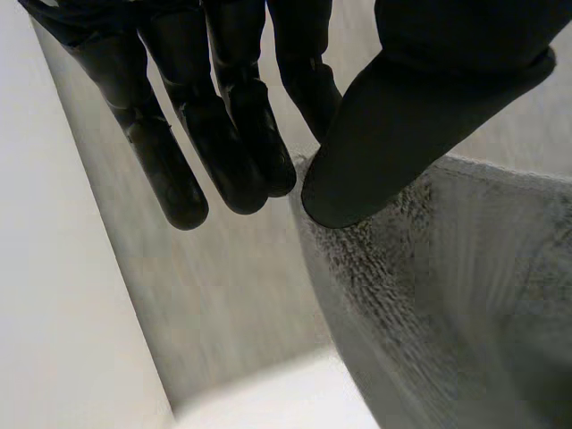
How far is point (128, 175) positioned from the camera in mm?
648

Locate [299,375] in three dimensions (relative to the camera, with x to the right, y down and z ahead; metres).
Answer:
(0.021, 0.255, 0.563)

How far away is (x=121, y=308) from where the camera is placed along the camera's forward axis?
0.59 meters

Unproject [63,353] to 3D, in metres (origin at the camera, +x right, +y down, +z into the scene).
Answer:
(-0.270, 0.165, 0.421)

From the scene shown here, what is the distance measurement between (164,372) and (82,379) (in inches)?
9.21

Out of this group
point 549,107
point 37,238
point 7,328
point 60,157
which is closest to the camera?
point 7,328

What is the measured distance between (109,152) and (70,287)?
10.72 inches

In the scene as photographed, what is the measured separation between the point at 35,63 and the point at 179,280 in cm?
44.4

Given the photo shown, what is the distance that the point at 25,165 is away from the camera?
0.47 m

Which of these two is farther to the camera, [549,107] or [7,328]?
[549,107]

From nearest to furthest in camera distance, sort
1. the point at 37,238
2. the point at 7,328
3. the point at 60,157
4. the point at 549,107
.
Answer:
the point at 7,328
the point at 37,238
the point at 60,157
the point at 549,107

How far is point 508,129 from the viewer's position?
697 mm

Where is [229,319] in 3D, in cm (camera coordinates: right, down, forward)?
(-10.9, 19.4, 66.5)

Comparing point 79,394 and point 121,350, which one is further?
point 121,350

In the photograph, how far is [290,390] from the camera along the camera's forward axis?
1.735 feet

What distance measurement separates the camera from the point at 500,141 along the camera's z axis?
2.285 ft

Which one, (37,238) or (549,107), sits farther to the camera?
(549,107)

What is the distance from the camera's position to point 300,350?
66.0 centimetres

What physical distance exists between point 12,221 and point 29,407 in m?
0.21

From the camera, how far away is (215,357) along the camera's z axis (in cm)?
66.3

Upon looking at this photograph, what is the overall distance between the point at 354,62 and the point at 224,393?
654 millimetres

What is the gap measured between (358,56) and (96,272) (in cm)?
61.3

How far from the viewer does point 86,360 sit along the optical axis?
455mm
